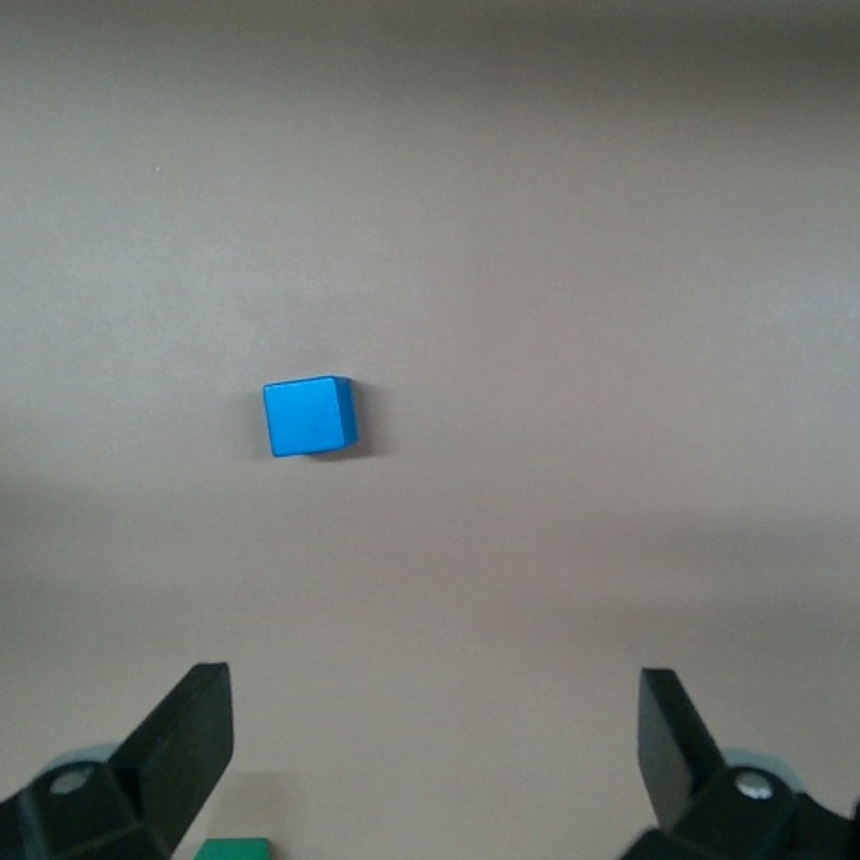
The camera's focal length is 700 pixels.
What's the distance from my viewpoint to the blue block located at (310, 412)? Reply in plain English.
About 46 cm from the camera.
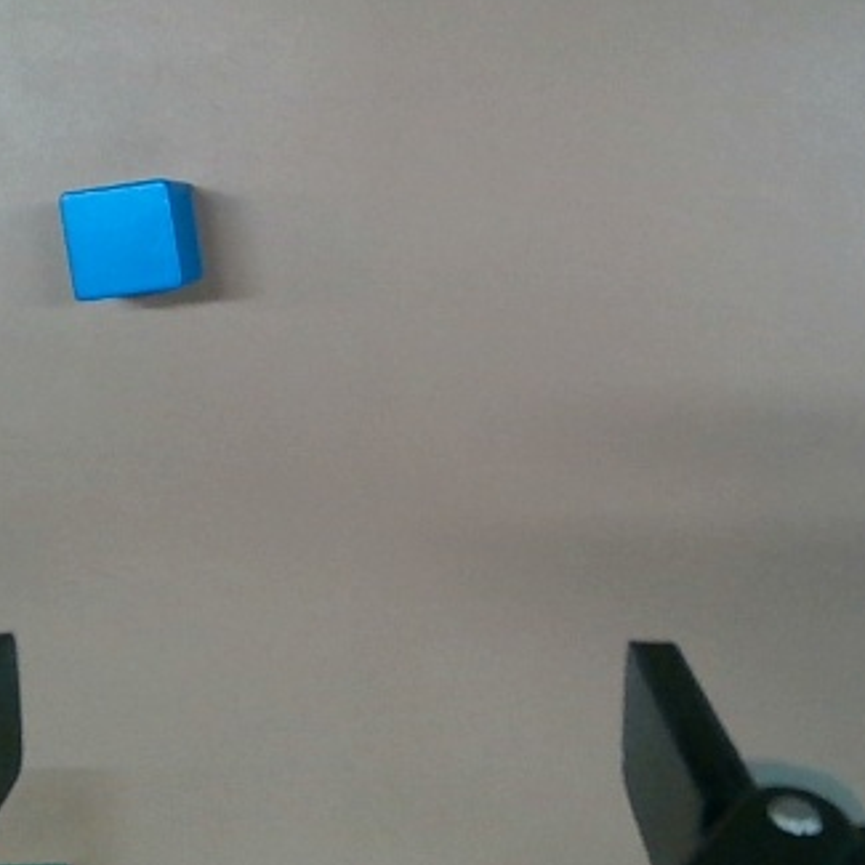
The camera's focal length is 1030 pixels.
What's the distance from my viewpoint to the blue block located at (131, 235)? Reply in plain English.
About 45 cm from the camera.
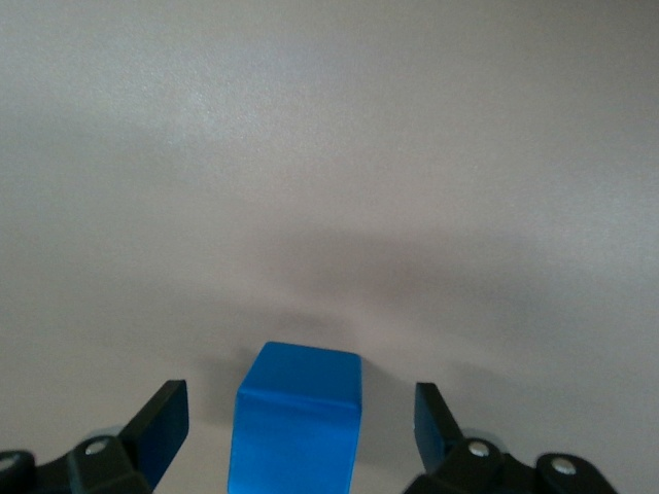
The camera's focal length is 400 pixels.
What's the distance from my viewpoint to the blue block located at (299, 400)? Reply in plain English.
About 15 cm from the camera.
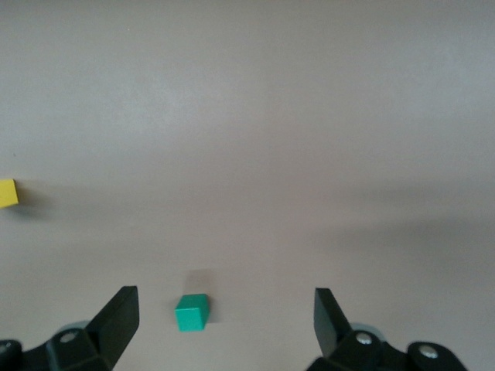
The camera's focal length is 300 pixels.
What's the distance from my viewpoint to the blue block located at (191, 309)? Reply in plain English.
About 55 cm from the camera.
